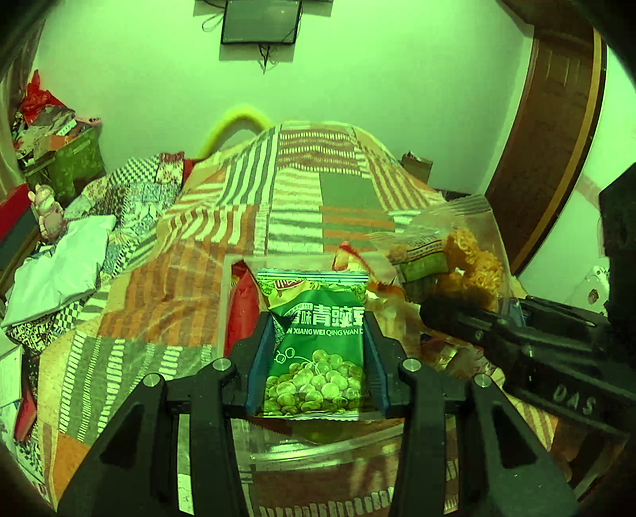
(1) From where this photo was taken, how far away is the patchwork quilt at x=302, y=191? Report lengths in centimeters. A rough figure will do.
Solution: 42
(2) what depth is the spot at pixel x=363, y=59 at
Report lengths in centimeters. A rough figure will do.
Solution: 108
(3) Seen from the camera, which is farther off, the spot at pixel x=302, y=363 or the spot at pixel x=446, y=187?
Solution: spot at pixel x=446, y=187
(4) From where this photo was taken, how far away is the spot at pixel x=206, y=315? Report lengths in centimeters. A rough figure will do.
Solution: 23
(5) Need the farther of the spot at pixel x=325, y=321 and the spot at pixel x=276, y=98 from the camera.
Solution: spot at pixel x=276, y=98
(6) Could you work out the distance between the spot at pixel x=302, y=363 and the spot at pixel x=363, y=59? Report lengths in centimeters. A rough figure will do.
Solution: 158
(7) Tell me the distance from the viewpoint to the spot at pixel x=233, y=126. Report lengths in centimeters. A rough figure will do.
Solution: 122
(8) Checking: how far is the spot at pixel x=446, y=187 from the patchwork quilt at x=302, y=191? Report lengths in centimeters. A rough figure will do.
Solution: 194
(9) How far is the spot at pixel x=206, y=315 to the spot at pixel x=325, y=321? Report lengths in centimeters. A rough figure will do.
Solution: 17
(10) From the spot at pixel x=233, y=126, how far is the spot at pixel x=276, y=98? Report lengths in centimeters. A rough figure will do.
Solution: 30
